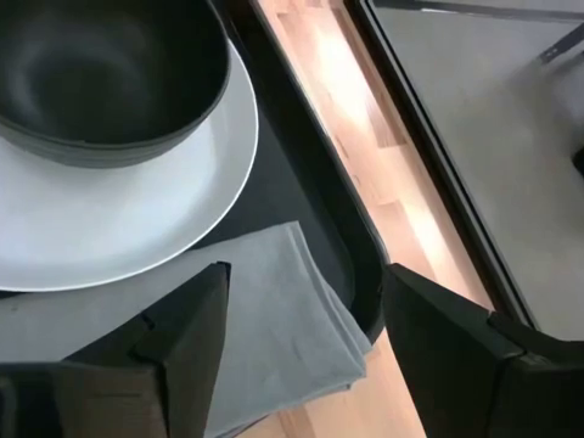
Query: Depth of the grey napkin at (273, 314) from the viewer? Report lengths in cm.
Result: about 25.7 centimetres
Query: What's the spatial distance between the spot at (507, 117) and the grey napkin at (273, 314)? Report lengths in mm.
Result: about 2372 millimetres
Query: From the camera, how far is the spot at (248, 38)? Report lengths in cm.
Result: about 35.0 centimetres
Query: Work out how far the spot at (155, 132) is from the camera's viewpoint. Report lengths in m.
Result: about 0.251 metres
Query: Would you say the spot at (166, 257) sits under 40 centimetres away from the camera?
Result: yes
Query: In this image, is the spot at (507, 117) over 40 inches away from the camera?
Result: yes
